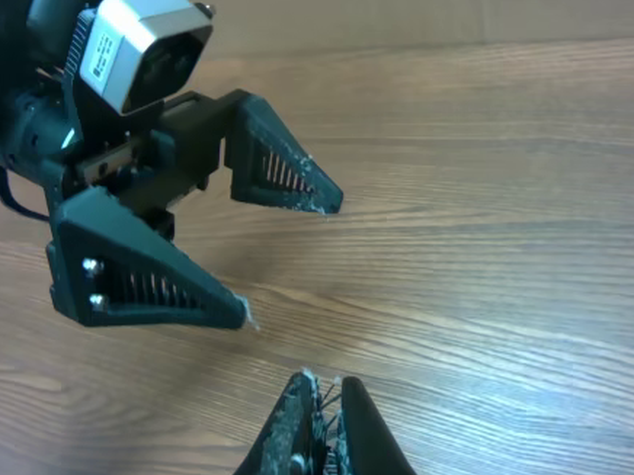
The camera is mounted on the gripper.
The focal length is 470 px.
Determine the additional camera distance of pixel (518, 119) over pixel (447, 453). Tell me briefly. My estimate is 13.1cm.
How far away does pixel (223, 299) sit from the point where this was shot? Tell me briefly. About 18.9cm.
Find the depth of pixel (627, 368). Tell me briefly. Estimated at 38.9cm.
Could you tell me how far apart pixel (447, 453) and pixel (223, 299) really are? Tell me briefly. Estimated: 31.0cm.
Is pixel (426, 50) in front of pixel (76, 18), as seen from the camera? no
